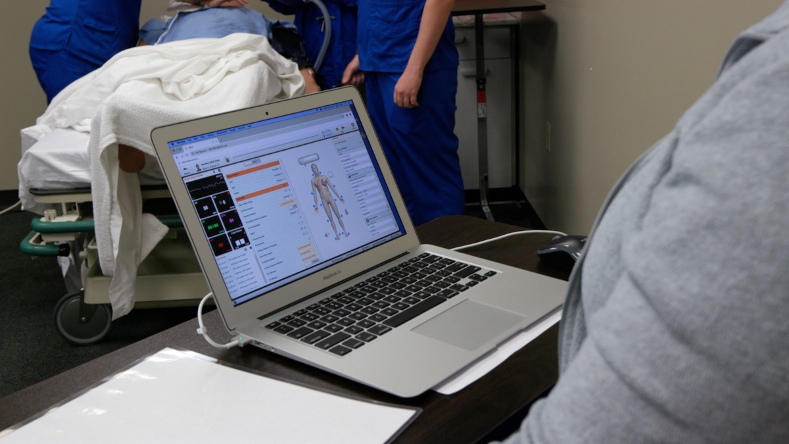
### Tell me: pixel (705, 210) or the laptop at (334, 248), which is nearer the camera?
Pixel (705, 210).

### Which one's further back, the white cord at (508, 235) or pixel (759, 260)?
The white cord at (508, 235).

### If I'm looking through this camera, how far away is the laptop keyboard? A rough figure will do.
39 inches.

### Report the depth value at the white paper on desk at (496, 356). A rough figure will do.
36 inches.

